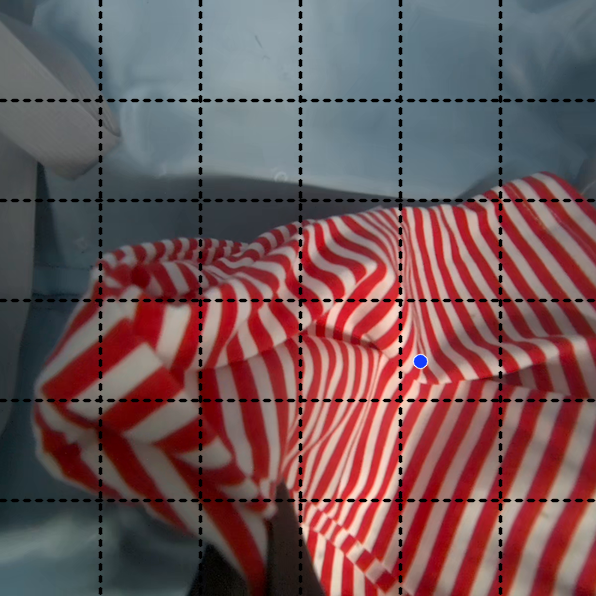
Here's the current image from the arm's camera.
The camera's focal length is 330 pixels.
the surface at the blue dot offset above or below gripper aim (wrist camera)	0.7cm up
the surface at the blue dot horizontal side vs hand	right
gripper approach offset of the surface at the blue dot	4.8cm
